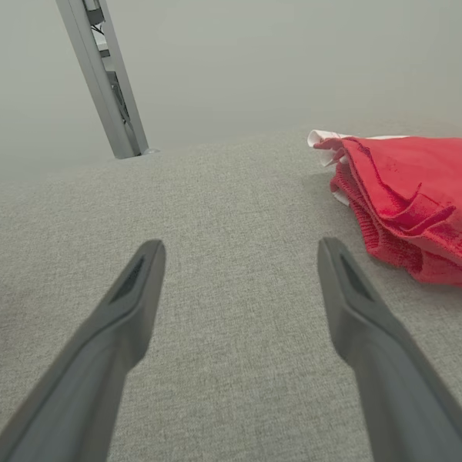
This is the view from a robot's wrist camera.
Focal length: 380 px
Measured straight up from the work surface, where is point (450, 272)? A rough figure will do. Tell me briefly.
It's 0.02 m up.
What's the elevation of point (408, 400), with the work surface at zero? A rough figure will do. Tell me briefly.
It's 0.10 m up.
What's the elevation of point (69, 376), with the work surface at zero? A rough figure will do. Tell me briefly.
It's 0.11 m up.
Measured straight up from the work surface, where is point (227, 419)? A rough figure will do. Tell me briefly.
It's 0.00 m up.
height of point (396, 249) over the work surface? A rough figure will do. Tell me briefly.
It's 0.02 m up.
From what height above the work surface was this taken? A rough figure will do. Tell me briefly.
It's 0.17 m up.
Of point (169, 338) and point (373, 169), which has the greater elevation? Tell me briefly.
Point (373, 169) is higher.
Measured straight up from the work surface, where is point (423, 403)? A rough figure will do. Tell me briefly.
Its height is 0.10 m.
